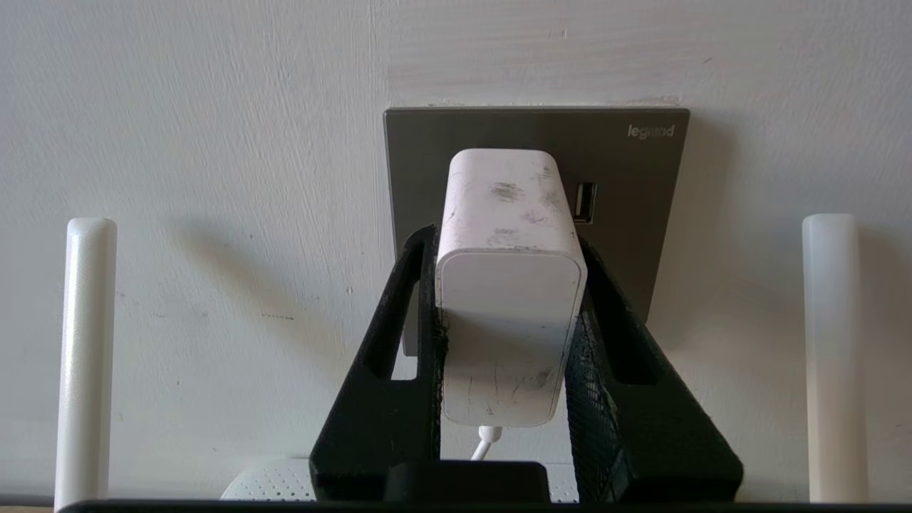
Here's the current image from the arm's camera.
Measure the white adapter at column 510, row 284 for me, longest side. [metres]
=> 0.070 m
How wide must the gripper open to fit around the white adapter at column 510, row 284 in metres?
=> 0.029 m
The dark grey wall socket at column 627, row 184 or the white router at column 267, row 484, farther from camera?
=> the white router
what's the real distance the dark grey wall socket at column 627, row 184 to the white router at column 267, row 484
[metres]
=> 0.183 m
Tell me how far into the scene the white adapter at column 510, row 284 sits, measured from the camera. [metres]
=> 0.091 m
